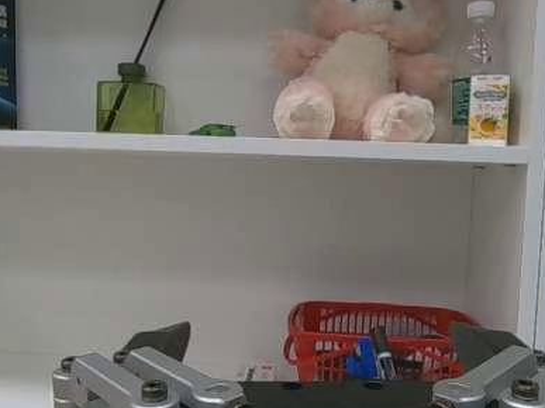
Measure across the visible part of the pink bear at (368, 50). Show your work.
Physical span ~ 21.3 cm
Opposite edges: (273, 47), (428, 52)
Span in pixels = sqrt((428 - 273)**2 + (52 - 47)**2) = 155 px
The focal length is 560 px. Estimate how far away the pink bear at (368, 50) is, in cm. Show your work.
Distance from the camera = focal length * physical span / span in pixels = 560 * 21.3 / 155 = 77.0 cm
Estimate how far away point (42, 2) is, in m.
0.856
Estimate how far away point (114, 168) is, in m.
0.864
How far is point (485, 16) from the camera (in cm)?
66.7
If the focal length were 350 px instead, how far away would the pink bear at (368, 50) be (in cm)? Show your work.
Distance from the camera = focal length * physical span / span in pixels = 350 * 21.3 / 155 = 48.1 cm
